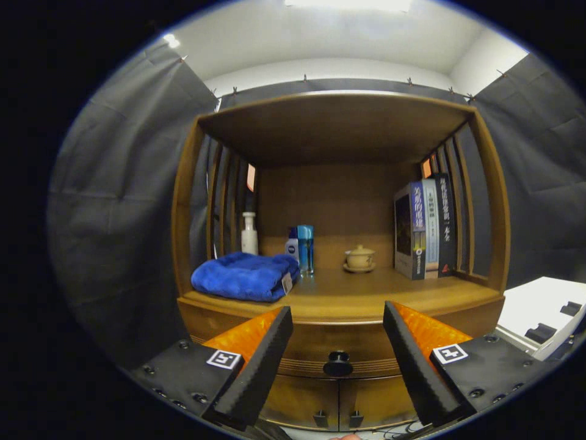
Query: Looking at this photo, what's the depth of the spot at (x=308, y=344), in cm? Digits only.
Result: 23.9
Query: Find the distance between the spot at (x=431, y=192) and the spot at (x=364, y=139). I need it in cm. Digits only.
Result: 22.7
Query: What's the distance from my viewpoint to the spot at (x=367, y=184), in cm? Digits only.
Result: 60.3
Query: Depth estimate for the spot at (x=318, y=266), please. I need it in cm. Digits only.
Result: 61.7
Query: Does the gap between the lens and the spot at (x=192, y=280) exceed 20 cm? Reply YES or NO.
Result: YES
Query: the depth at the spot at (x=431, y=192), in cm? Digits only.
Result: 36.9
